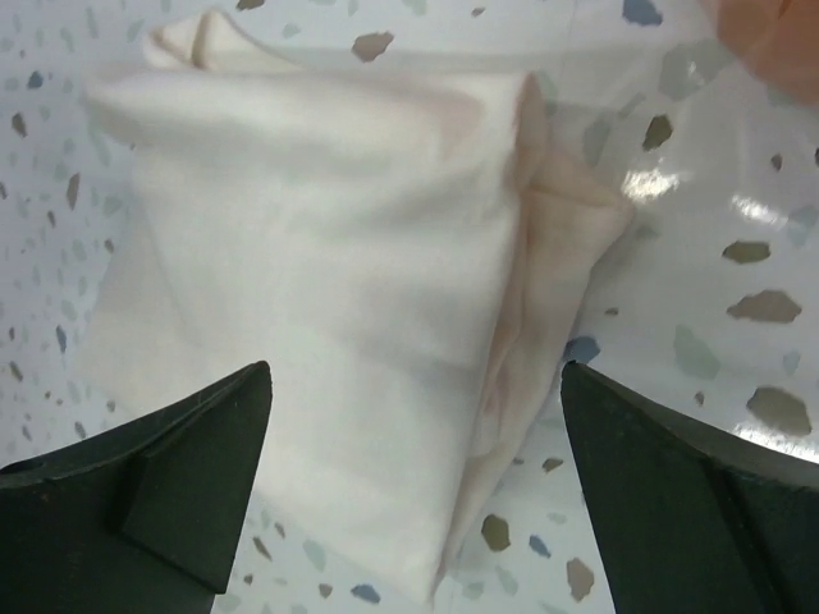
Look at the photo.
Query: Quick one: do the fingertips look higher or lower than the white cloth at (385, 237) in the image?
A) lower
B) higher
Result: A) lower
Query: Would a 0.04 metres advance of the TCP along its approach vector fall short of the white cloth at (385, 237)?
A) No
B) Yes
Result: B) Yes
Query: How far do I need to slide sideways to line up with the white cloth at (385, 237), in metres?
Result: 0.011 metres left
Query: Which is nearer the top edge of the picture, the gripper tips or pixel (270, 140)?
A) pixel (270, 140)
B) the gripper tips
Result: A) pixel (270, 140)
